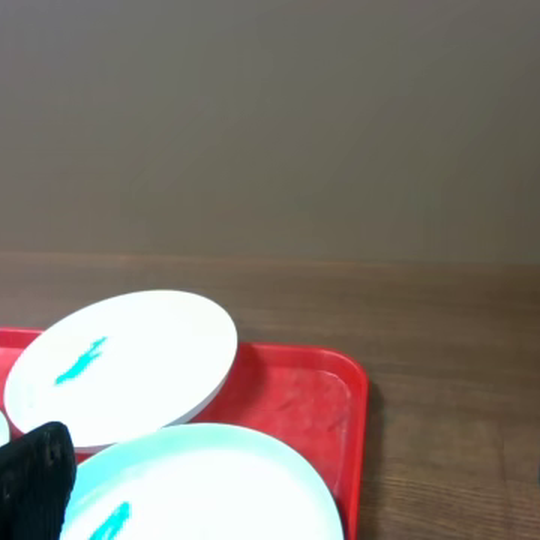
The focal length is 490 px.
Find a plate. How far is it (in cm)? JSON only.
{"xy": [120, 372], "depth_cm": 40.5}
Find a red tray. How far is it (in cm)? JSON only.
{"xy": [293, 395], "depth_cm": 37.7}
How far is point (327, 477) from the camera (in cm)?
30.5
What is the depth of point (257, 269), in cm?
59.6
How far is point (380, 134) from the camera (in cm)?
53.4
